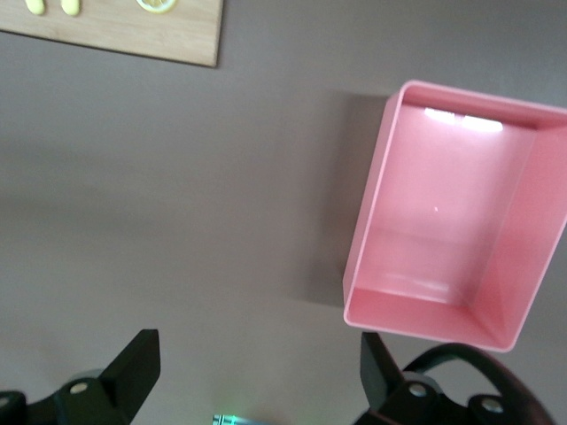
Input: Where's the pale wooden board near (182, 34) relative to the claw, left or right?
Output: left
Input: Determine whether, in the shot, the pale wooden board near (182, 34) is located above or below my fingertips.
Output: above
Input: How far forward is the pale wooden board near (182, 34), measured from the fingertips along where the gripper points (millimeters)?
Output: 330
